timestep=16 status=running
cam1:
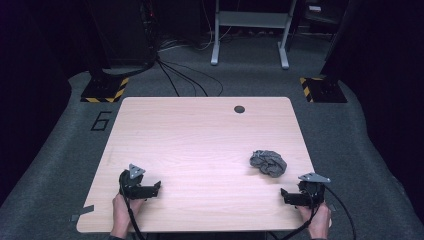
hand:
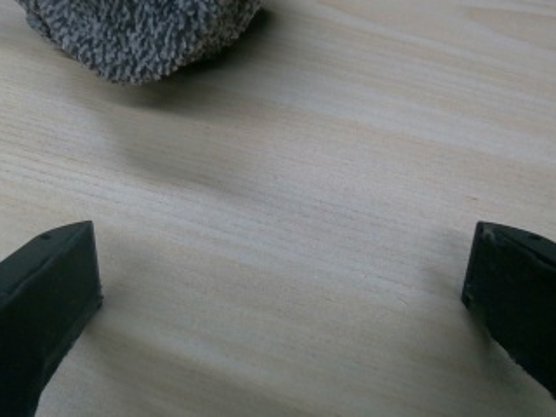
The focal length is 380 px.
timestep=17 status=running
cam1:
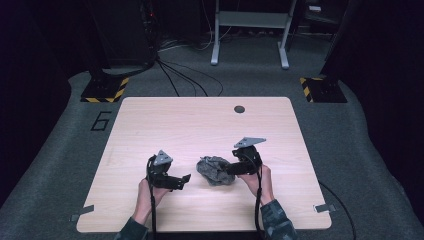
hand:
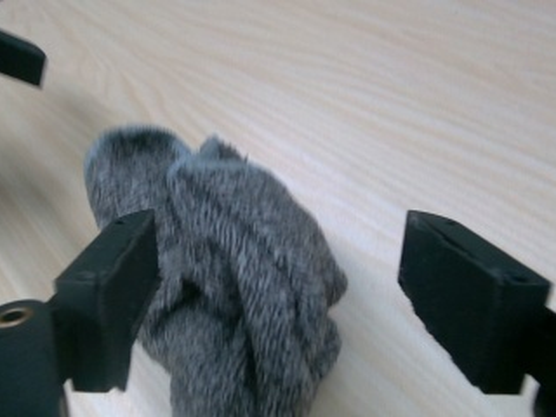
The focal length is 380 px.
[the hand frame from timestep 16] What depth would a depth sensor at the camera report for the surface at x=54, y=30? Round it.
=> 11cm
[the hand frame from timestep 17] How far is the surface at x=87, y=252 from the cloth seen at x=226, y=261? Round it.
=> 7cm
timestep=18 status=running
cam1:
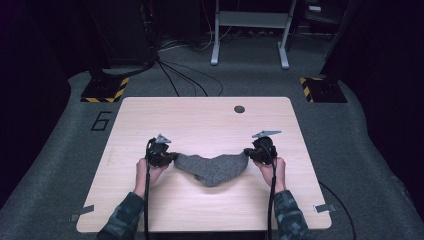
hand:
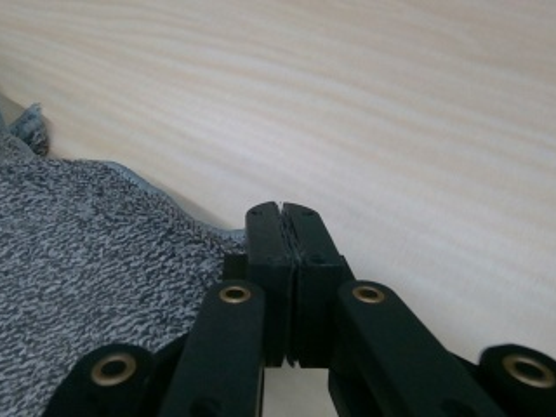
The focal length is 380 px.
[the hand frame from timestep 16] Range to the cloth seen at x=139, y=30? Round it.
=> 10cm
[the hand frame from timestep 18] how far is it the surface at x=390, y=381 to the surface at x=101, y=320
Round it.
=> 11cm
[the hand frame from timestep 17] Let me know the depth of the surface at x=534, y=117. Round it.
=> 25cm
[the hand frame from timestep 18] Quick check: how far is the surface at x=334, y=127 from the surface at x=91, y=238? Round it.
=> 13cm
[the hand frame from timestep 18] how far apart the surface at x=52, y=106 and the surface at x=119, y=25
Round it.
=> 8cm
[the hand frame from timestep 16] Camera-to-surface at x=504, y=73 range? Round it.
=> 15cm
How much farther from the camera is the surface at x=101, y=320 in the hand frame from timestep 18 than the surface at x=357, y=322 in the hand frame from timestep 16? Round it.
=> 3cm
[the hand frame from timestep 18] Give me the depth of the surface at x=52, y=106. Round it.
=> 22cm
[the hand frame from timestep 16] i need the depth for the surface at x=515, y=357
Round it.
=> 8cm
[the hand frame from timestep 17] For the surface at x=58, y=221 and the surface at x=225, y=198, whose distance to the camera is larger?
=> the surface at x=58, y=221
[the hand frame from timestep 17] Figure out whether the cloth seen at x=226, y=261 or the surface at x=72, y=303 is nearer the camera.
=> the surface at x=72, y=303
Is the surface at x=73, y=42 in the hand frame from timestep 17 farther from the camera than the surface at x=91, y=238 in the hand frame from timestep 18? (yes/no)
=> yes
